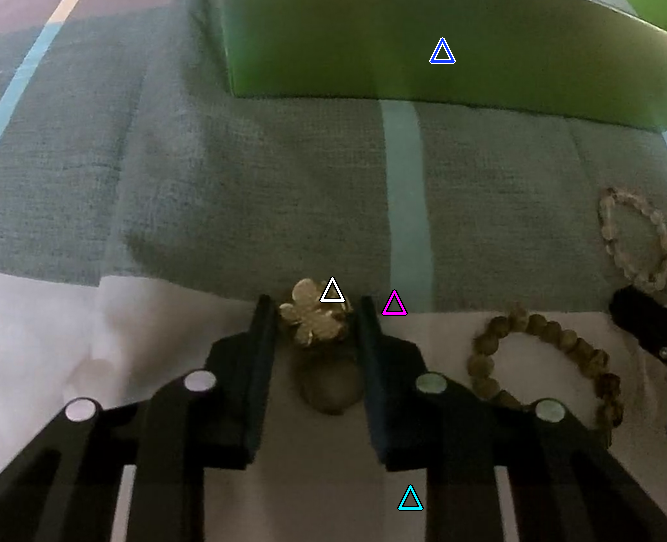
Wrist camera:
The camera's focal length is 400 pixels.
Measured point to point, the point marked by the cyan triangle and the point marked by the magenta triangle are 66 millimeters apart.
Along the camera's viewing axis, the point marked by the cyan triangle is 111 millimeters out.
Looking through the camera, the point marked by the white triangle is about 125 millimeters away.
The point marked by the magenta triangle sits 131 millimeters from the camera.
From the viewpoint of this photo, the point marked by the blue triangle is 130 millimeters away.
